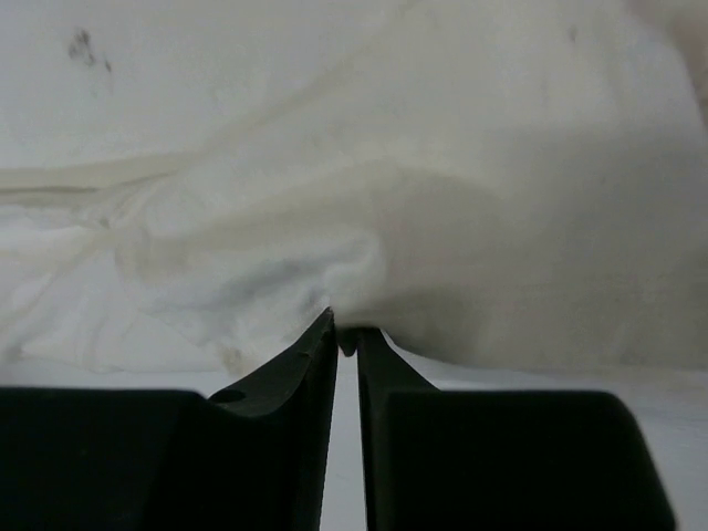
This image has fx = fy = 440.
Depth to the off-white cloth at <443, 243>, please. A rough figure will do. 145 millimeters
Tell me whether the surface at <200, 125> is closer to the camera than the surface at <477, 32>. no
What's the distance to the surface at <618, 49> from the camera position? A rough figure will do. 111 millimeters
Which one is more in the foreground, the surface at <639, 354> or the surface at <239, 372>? the surface at <639, 354>
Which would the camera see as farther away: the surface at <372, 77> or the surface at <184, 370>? the surface at <184, 370>
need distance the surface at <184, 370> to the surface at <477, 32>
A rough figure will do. 195 millimeters
